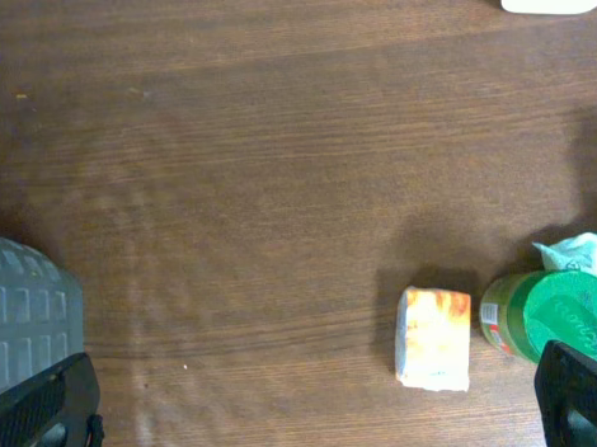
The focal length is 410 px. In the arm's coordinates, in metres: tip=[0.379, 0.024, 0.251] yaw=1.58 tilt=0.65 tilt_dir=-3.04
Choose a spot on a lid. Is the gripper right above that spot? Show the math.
Lid: at (573, 305)
Going straight down, the gripper lands at: (328, 328)
Gap right in the image ≈ 0.160 m
Gap up in the image ≈ 0.019 m
Image right, in the arm's axes = (cos(yaw), sin(yaw)) = (cos(1.58), sin(1.58)) = (-0.009, 1.000)
Image up, in the arm's axes = (-sin(yaw), cos(yaw)) = (-1.000, -0.009)
Move = gap right * image right + gap up * image up = 0.160 * (-0.009, 1.000) + 0.019 * (-1.000, -0.009) = (-0.020, 0.160) m
Target = tip + move = (0.379, 0.024) + (-0.020, 0.160) = (0.359, 0.184) m
Distance to move = sqrt((-0.020)^2 + 0.160^2) = 0.161 m
Lined up (within 0.02 m)? 0.161 >= 0.02, so no
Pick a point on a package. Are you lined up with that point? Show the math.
Package: at (435, 309)
Going straight down, the gripper lands at: (328, 328)
Gap right in the image ≈ 0.083 m
Gap up in the image ≈ 0.016 m
Image right, in the arm's axes = (cos(yaw), sin(yaw)) = (cos(1.58), sin(1.58)) = (-0.009, 1.000)
Image up, in the arm's axes = (-sin(yaw), cos(yaw)) = (-1.000, -0.009)
Move = gap right * image right + gap up * image up = 0.083 * (-0.009, 1.000) + 0.016 * (-1.000, -0.009) = (-0.017, 0.083) m
Target = tip + move = (0.379, 0.024) + (-0.017, 0.083) = (0.362, 0.107) m
Distance to move = sqrt((-0.017)^2 + 0.083^2) = 0.085 m
Lined up (within 0.02 m)? 0.085 >= 0.02, so no
